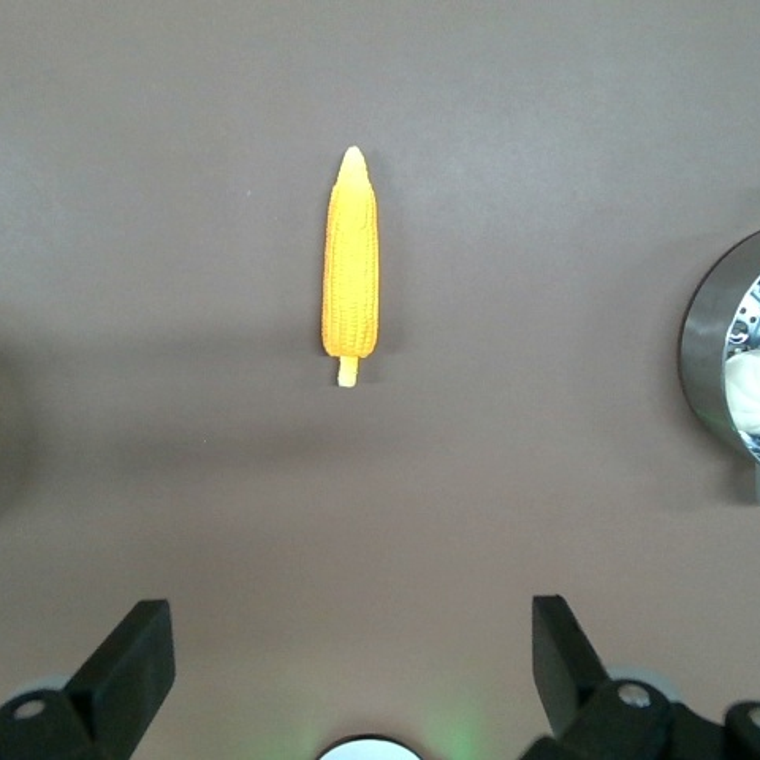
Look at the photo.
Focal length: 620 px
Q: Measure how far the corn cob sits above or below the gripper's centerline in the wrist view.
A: Looks like 11.6 centimeters up.
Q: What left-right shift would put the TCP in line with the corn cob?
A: 2.3 centimeters to the left, roughly.
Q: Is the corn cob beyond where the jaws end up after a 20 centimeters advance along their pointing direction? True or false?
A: True.
